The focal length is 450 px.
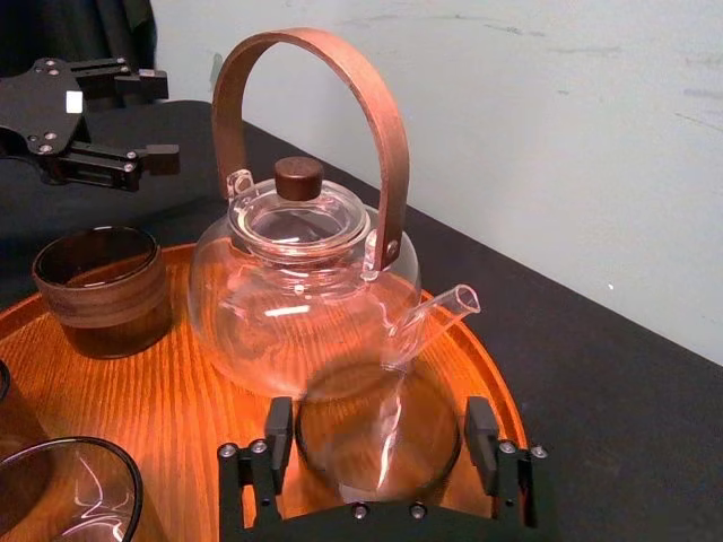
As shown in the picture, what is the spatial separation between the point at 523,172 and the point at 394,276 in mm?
200

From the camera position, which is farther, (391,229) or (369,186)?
(369,186)

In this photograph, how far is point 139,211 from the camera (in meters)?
0.446

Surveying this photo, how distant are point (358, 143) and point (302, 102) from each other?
4.51 inches

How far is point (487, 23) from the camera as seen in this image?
1.155ft

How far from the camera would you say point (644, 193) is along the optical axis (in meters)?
0.314

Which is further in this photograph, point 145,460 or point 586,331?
point 586,331

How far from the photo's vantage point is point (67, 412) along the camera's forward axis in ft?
0.815

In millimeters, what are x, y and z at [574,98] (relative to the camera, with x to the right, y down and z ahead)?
(155, -132, 324)

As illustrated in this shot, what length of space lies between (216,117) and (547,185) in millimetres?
262

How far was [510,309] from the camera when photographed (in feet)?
1.142

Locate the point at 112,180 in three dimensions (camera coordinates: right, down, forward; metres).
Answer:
(-0.152, -0.059, 0.267)

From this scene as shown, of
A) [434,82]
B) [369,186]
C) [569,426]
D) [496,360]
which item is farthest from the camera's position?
[369,186]

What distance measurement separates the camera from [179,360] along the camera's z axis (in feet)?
0.932

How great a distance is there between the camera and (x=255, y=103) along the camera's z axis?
2.160 feet

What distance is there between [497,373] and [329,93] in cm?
39.7

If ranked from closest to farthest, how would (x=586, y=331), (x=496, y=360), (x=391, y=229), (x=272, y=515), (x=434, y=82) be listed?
(x=272, y=515) → (x=391, y=229) → (x=496, y=360) → (x=586, y=331) → (x=434, y=82)

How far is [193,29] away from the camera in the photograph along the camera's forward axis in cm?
71.3

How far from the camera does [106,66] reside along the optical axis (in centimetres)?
30.7

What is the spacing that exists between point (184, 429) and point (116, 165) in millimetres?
159

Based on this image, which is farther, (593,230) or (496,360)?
(593,230)

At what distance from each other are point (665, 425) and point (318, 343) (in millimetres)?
216

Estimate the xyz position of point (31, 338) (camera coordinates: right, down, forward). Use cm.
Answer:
(-22.2, 4.0, 29.3)
